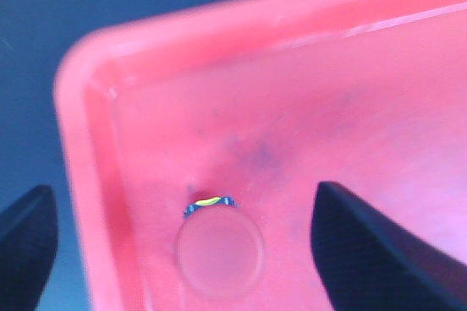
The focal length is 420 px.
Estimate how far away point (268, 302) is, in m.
0.25
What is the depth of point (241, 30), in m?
0.26
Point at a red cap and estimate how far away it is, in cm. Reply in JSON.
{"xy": [221, 253], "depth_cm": 18.1}
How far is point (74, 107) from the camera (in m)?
0.24
